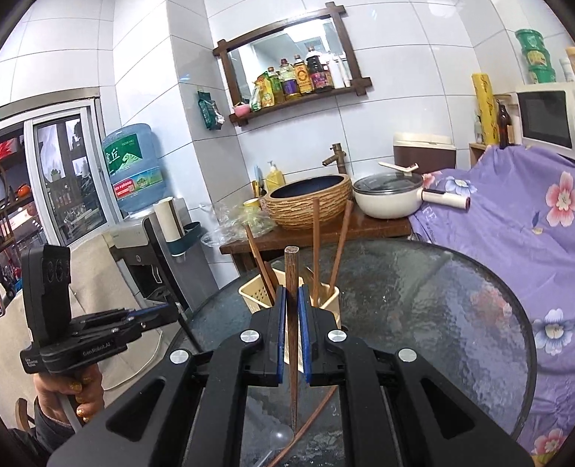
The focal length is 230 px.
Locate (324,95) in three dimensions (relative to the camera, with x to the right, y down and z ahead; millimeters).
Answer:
(173, -656, 941)

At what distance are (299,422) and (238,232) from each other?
0.847 m

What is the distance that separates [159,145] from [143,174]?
0.210m

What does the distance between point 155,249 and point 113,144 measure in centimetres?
50.2

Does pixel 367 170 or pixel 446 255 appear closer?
pixel 446 255

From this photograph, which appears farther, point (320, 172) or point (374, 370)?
point (320, 172)

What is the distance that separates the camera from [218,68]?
1.052 metres

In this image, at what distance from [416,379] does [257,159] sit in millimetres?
1311

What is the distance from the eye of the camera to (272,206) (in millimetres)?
917

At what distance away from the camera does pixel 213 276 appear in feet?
3.853

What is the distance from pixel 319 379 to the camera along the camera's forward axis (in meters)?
0.066

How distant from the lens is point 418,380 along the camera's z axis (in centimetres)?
5.1

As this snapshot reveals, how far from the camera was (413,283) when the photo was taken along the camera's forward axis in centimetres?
45.2

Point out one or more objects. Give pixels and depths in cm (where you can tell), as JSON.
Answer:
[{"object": "water dispenser", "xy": [137, 170]}, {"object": "clear plastic spoon", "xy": [281, 435]}, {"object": "loose brown chopstick", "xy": [309, 420], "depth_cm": 24.3}, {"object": "holder", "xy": [253, 293]}]

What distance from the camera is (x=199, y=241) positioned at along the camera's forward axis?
1108 mm

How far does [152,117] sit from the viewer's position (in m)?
0.878

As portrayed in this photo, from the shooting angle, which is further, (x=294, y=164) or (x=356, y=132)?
(x=294, y=164)

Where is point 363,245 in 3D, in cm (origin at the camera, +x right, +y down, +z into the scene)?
(23.5, 3.6, 68.3)
